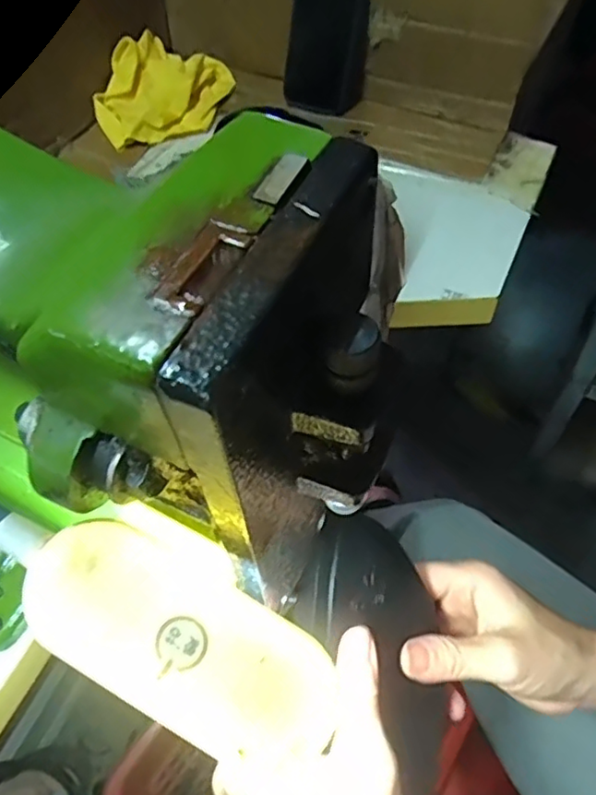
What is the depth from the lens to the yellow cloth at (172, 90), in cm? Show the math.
Edge pixels: (93, 96), (230, 96)
Real size across the view: about 16.7 cm
Size in pixels = 230 - 93 = 137 px
Focal length: about 610 px
Distance = focal length * real size / size in pixels = 610 * 16.7 / 137 = 74.4 cm
